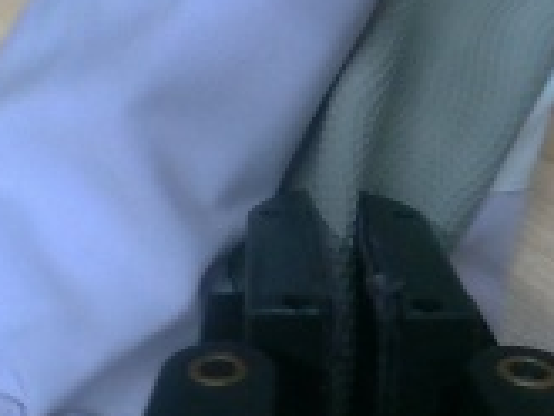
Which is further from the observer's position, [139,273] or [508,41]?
[508,41]

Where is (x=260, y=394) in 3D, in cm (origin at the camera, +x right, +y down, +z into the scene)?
(-0.2, 1.7, 6.7)

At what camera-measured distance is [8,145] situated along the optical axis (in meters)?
0.09

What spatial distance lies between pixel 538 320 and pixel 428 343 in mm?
58

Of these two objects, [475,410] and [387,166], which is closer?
[475,410]

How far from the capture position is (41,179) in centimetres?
9.0

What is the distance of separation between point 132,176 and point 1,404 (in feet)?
0.12

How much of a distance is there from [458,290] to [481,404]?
0.02 m

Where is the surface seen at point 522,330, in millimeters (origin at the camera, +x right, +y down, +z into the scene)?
(42, 21, 125)

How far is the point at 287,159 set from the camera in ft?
0.32

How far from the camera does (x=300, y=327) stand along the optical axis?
0.07 metres

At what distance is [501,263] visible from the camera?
0.382ft

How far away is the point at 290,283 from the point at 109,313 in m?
0.03

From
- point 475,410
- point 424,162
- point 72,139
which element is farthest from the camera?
point 424,162

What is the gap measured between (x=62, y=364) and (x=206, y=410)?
0.03 m

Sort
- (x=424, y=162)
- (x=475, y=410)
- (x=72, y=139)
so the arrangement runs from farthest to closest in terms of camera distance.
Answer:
(x=424, y=162), (x=72, y=139), (x=475, y=410)

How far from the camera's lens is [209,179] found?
0.09 meters

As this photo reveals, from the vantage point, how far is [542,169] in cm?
13.1

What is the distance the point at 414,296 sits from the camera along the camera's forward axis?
0.08 metres

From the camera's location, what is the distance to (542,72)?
11.6cm

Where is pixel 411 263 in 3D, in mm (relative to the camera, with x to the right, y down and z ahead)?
(16, 6, 85)

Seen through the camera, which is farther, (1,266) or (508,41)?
(508,41)
